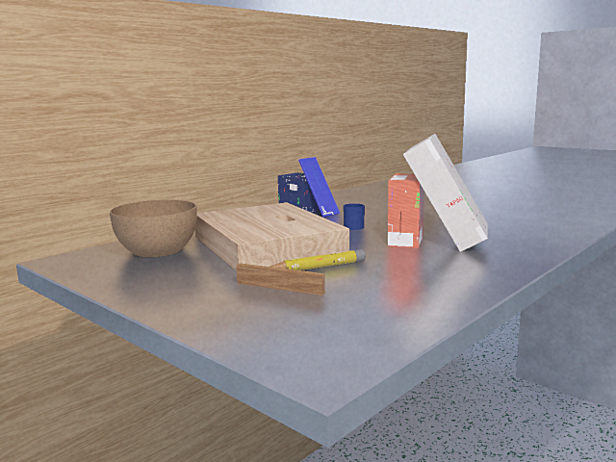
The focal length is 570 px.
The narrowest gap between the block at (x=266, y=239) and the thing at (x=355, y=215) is 7 centimetres.
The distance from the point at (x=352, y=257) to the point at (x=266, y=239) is 12 centimetres.
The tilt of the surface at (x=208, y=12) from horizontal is 90°.
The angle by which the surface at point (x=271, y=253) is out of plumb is 0°.
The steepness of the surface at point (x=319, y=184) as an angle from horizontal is 57°.
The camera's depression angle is 14°.
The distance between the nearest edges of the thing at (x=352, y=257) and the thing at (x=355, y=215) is 16 centimetres.
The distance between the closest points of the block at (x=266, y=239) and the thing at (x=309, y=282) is 3 centimetres.
